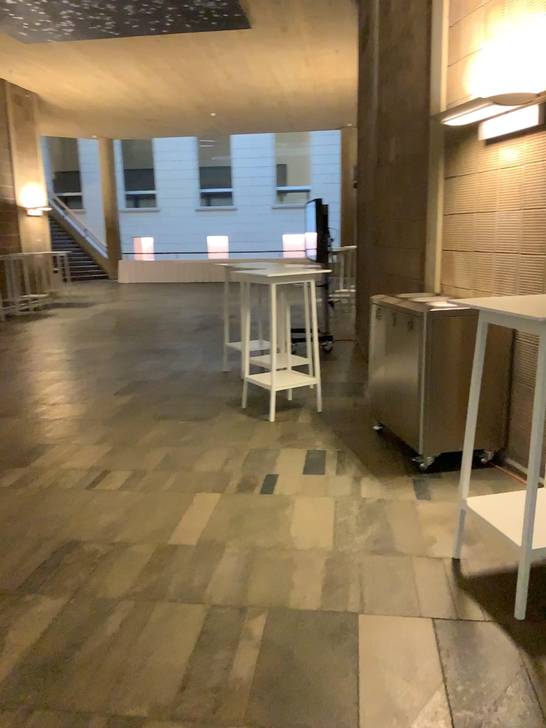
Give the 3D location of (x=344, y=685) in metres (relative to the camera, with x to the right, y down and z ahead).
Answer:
(0.24, 1.08, 1.99)

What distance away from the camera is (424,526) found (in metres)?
3.03

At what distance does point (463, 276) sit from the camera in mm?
4152

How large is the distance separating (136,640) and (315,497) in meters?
1.42

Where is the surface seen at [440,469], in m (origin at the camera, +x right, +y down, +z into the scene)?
(1.05, 0.70, 3.76)

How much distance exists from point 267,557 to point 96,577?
760 mm

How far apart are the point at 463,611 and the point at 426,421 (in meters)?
1.47

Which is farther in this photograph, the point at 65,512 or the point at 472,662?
the point at 65,512

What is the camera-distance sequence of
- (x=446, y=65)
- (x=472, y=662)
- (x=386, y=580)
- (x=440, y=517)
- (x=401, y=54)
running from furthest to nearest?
(x=401, y=54), (x=446, y=65), (x=440, y=517), (x=386, y=580), (x=472, y=662)

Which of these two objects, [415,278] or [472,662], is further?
[415,278]

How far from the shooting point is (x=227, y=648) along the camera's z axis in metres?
2.18

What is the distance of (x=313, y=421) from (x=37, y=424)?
217 cm

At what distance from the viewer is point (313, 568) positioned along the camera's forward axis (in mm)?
2688

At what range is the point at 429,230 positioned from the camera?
15.1ft

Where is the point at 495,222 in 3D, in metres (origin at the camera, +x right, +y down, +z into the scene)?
(1.38, -0.83, 3.74)

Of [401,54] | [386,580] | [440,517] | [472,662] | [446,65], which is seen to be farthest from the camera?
[401,54]

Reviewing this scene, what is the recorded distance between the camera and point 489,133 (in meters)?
3.71

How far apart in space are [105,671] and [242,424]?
2.77 m

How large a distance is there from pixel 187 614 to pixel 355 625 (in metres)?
0.65

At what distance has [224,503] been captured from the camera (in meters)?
3.36

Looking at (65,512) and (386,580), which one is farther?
(65,512)

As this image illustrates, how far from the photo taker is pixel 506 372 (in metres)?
3.68

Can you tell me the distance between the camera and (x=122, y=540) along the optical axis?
295cm
